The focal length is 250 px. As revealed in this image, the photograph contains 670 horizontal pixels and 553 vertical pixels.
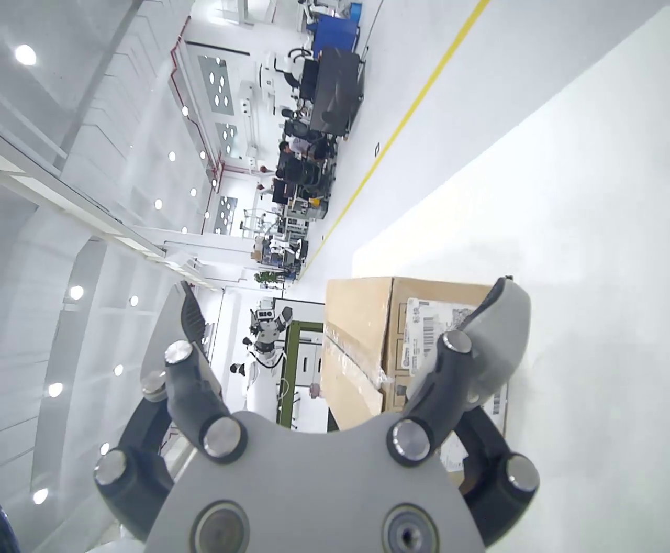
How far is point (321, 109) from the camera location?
145.92 inches

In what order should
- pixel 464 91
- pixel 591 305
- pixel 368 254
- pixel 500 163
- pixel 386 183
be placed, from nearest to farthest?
pixel 591 305
pixel 500 163
pixel 368 254
pixel 464 91
pixel 386 183

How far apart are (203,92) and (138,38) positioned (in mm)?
2106

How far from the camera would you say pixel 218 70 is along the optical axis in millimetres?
5849

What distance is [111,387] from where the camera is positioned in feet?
15.692

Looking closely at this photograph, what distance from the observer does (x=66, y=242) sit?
3935mm

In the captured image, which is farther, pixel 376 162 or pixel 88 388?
pixel 88 388

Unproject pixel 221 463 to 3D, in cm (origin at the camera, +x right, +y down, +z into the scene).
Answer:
(-2.2, 4.2, 5.0)

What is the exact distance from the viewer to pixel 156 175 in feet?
18.653

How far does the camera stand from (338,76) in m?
3.471

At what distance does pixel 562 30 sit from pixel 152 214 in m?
6.959

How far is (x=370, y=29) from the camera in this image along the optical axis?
10.816 ft

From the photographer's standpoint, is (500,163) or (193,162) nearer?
(500,163)

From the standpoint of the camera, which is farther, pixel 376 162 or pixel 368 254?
pixel 376 162

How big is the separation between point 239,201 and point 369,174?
524.8cm

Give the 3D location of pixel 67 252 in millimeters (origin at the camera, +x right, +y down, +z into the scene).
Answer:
(-4288, -192, 3970)

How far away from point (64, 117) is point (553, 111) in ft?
17.961

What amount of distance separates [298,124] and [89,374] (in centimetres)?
585.3

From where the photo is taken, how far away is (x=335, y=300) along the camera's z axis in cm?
48.2

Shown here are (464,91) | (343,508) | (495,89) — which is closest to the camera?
(343,508)

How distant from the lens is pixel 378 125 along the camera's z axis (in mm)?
2680

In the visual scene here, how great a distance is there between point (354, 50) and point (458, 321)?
5.107m

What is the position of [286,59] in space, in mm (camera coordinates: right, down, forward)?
(-584, -3160, 3736)
